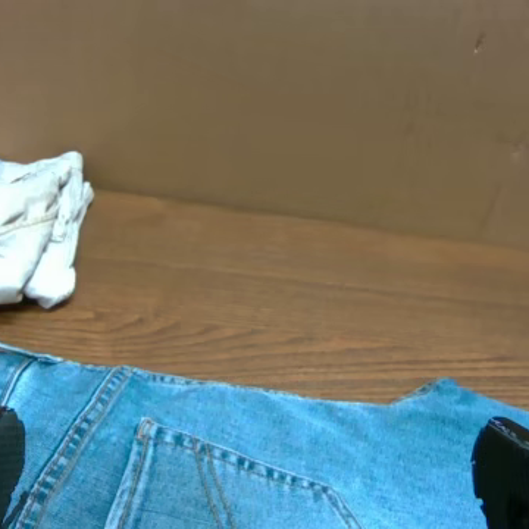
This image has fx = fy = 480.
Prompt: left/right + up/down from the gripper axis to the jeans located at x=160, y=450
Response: To center the jeans located at x=160, y=450 on the tool axis, the gripper moves 0.053 metres left and 0.141 metres down.

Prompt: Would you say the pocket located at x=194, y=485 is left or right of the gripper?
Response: The side of the gripper that the pocket located at x=194, y=485 is on is the left.

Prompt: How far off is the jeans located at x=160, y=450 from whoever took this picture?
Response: The jeans located at x=160, y=450 are at a depth of 0.271 metres.

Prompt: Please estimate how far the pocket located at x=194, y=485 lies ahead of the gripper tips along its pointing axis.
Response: The remaining forward travel before the fingers are even with the pocket located at x=194, y=485 is 0.106 metres.

